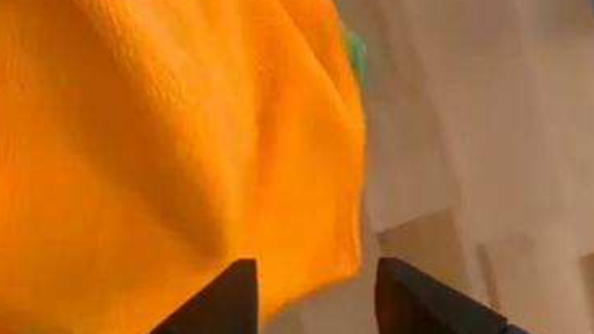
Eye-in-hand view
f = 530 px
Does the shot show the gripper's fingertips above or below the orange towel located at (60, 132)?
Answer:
Below.
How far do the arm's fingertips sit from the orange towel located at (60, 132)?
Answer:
75 millimetres.
